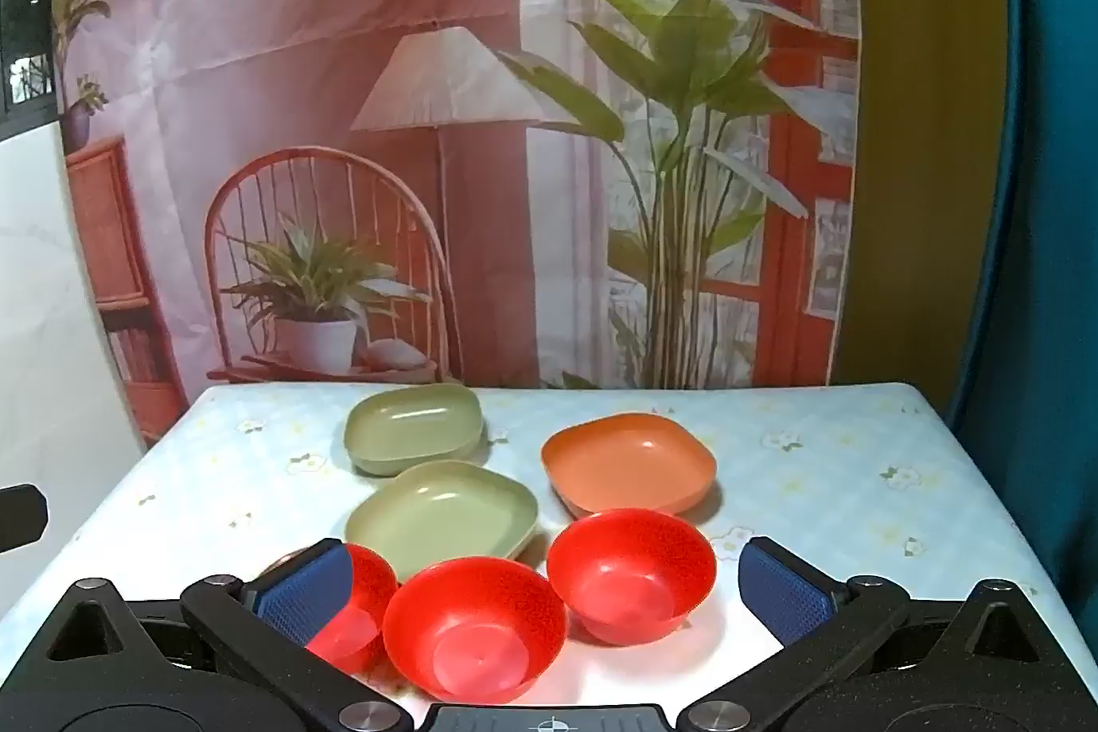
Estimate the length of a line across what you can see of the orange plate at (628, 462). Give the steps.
Actual size: about 15.8 cm
Edges: (543, 465), (716, 462)
Size in the image = sqrt((716 - 543)^2 + (465 - 462)^2) = 173 px
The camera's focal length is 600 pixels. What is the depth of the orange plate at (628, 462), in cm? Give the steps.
Depth = focal length * actual size / size in the image = 600 * 15.8 / 173 = 54.8 cm
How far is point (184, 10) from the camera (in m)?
0.596
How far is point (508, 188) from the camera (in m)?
0.682
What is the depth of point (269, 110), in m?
0.667
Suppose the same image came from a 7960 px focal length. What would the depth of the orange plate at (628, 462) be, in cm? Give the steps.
Depth = focal length * actual size / size in the image = 7960 * 15.8 / 173 = 727.0 cm
